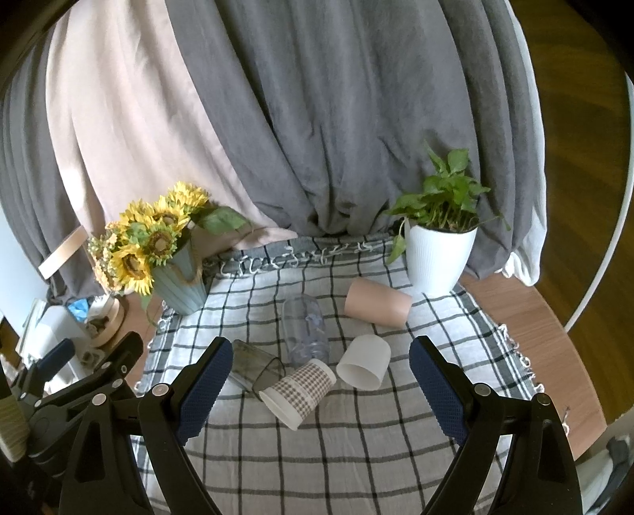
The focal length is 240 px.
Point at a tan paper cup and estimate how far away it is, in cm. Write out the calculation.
Location: (375, 303)
Opposite edges: (347, 294), (408, 313)
Apparent size = sqrt((408 - 347)^2 + (313 - 294)^2) = 64 px
Actual size: about 10.4 cm
Distance from the camera = focal length * actual size / apparent size = 240 * 10.4 / 64 = 39.0 cm
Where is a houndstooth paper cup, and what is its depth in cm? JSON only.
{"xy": [298, 394], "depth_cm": 27.4}
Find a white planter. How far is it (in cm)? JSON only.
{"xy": [436, 256], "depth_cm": 37.6}
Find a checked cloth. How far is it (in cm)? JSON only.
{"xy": [368, 453], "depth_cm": 24.6}
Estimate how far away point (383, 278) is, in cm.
50.3
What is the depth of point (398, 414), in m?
0.28
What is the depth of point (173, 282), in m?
0.42
